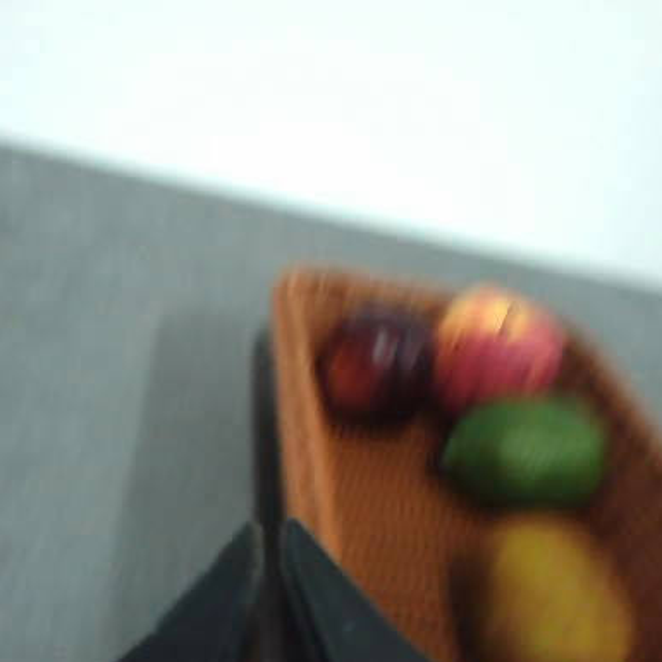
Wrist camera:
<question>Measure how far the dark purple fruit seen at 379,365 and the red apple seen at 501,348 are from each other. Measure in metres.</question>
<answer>0.066 m</answer>
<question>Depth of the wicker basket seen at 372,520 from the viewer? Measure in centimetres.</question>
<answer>36.3 cm</answer>
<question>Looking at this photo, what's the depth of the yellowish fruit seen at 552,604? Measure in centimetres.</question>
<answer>27.7 cm</answer>
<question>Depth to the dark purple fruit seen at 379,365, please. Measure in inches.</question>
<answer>15.5 in</answer>
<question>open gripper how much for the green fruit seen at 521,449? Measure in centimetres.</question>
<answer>5.1 cm</answer>
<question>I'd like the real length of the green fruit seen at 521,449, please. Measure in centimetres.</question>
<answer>7.7 cm</answer>
